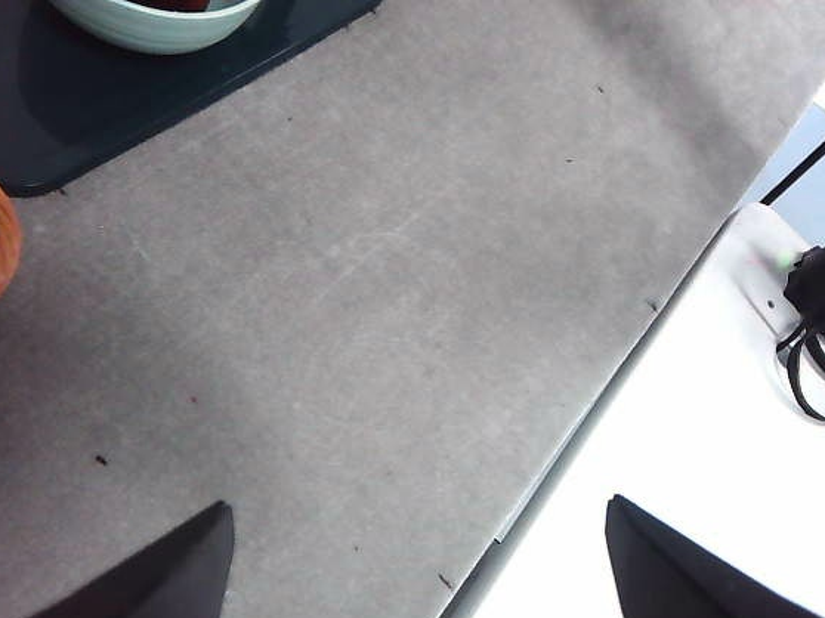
<question>Work out where to send the fingers, relative to themselves, to reach the bowl at (130, 25). A rough figure will do.</question>
<answer>Left by 129 mm; up by 103 mm; forward by 223 mm</answer>
